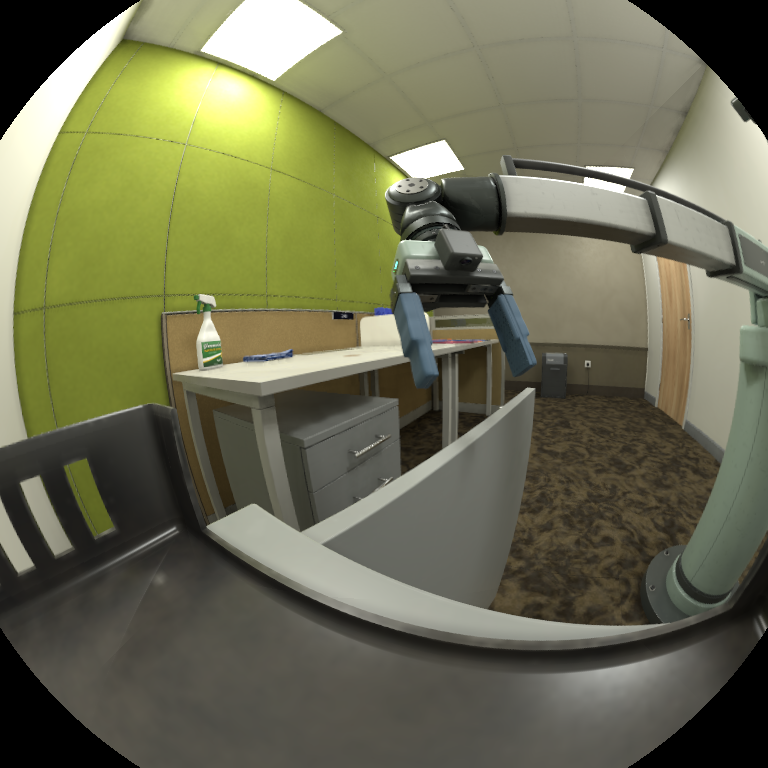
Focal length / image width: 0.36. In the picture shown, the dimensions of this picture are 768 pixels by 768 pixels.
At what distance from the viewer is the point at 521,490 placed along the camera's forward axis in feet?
1.66

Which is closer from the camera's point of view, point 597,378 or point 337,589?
point 337,589

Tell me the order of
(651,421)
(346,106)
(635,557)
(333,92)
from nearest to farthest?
(635,557) < (333,92) < (346,106) < (651,421)

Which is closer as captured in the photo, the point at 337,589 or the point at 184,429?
the point at 337,589

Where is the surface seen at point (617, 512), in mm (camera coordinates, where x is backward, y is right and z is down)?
(-870, 1118, 615)

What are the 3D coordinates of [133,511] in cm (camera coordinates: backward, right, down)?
(-7.4, -10.9, 5.5)

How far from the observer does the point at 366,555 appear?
0.16 m

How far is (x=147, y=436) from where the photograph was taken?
87 millimetres

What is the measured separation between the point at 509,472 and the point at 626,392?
381.6 cm

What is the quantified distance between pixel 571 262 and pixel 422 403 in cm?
279.4

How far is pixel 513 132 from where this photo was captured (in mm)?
1430

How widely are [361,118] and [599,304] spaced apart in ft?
11.27

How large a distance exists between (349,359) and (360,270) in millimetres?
1275

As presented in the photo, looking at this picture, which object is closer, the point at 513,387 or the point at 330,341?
the point at 330,341

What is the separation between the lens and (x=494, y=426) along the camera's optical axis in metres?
0.31

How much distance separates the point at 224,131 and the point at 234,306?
99.2 centimetres

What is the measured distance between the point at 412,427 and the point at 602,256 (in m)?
3.37

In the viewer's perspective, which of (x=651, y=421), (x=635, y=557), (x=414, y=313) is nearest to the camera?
(x=414, y=313)

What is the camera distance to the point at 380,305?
2084 millimetres

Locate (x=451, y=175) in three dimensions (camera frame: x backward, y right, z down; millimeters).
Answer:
(-2314, 733, -2265)

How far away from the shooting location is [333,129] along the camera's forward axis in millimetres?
1412

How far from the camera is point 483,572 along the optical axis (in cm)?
40.0

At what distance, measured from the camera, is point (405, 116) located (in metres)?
1.40
